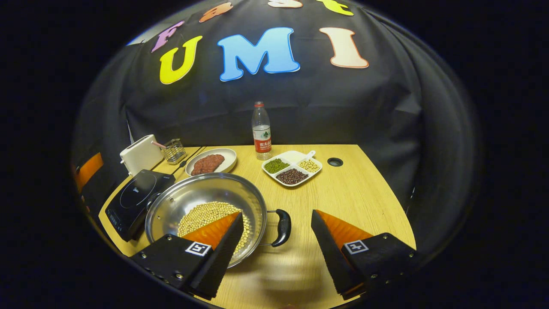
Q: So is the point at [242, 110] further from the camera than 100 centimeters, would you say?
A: No
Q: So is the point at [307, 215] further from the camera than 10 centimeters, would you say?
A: Yes
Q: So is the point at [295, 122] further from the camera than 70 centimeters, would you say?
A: No
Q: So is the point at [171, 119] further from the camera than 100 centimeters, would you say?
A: No
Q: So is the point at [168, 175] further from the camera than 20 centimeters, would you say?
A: Yes
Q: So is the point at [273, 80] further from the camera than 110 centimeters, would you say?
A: No
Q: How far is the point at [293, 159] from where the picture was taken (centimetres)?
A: 45.1 centimeters
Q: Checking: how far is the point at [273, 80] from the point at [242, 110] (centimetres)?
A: 19.9 centimeters
